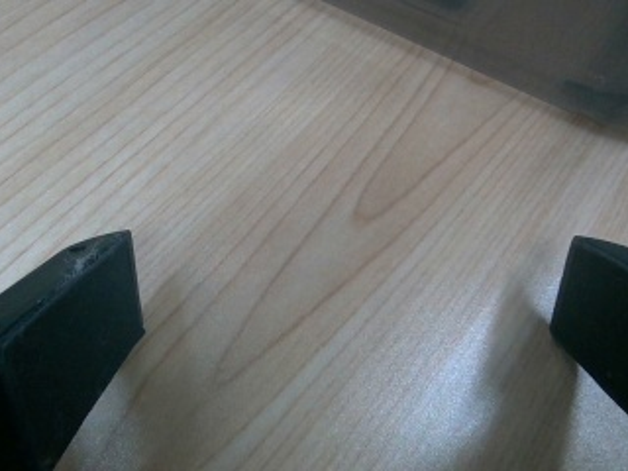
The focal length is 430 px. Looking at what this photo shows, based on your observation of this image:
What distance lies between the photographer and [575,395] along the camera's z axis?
92 millimetres

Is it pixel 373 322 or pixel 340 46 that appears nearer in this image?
pixel 373 322

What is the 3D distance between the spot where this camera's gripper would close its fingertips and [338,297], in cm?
1.6

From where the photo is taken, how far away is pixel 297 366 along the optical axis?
9.3 cm

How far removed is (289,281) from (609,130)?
0.331 ft

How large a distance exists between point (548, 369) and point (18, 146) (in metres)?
0.145

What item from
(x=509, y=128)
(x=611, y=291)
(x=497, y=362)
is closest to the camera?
(x=611, y=291)

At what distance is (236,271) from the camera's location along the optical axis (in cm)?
10.1

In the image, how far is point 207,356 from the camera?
0.093 m

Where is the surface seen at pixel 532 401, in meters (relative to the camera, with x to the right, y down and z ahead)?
(0.047, 0.035, 0.091)

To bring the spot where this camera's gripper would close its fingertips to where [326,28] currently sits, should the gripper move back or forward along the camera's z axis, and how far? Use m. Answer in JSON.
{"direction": "forward", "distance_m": 0.023}

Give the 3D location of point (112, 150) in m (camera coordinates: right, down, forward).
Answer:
(-0.055, -0.023, 0.115)

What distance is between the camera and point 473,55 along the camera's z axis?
0.434ft

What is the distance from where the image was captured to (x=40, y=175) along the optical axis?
0.111 m

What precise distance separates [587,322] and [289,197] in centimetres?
7.0

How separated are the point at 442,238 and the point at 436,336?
0.97 inches

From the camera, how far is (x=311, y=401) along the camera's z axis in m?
0.090

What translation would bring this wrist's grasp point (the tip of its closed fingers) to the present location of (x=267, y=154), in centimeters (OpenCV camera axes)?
(-2.0, -3.0, 0.2)

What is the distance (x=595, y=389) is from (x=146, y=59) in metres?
0.147

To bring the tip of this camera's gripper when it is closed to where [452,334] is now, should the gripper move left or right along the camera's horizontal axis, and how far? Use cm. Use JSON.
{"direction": "right", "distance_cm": 2.4}

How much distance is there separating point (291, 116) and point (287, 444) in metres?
0.084

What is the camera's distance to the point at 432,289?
101 millimetres

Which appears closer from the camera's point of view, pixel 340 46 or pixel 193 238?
pixel 193 238

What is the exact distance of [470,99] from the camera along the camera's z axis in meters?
0.126

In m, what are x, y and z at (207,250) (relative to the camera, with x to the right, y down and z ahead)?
(-0.026, 0.004, 0.103)

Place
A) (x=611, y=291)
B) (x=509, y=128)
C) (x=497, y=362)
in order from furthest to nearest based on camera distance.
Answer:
1. (x=509, y=128)
2. (x=497, y=362)
3. (x=611, y=291)

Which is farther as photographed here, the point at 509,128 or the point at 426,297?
the point at 509,128
